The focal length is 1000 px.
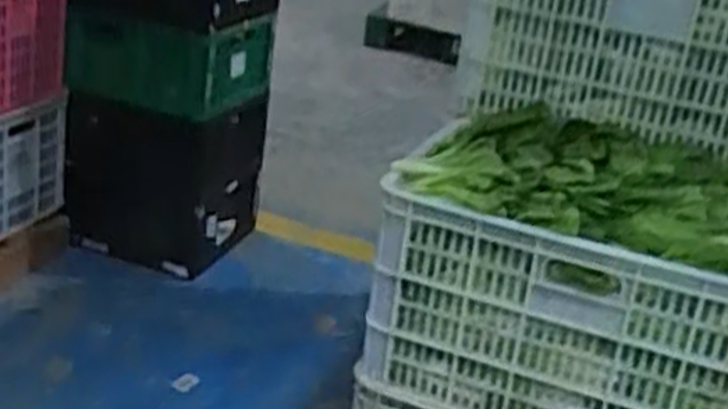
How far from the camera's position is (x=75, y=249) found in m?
2.34

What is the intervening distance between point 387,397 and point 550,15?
2.023ft

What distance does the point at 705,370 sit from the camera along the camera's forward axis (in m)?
1.26

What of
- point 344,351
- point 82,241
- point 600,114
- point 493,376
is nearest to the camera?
point 493,376

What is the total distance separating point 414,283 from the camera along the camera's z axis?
4.525 ft

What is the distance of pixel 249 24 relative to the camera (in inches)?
86.72

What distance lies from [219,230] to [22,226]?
46.6 centimetres

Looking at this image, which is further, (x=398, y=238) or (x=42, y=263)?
(x=42, y=263)

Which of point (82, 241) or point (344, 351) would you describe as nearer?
point (344, 351)

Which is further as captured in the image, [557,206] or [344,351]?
[344,351]

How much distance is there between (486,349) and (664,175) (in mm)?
332

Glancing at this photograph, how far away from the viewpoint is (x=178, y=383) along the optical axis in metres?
2.04

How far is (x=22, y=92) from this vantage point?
78.42 inches

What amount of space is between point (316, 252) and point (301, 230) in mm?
73

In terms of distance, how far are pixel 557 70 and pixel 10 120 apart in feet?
3.62

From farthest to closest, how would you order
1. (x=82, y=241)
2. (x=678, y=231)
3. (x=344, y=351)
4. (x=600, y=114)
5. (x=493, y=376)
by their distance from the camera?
(x=82, y=241)
(x=344, y=351)
(x=600, y=114)
(x=493, y=376)
(x=678, y=231)

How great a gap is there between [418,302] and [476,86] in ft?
1.35

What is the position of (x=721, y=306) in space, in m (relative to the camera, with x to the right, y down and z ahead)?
(0.430, 0.123, 1.214)

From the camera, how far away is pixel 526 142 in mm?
1402

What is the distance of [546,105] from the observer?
159.5 cm

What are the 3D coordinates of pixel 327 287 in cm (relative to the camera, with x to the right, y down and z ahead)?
(-9.0, 20.6, 248.6)

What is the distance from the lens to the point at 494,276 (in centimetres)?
133.4

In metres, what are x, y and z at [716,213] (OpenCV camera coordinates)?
(0.448, 0.012, 1.285)
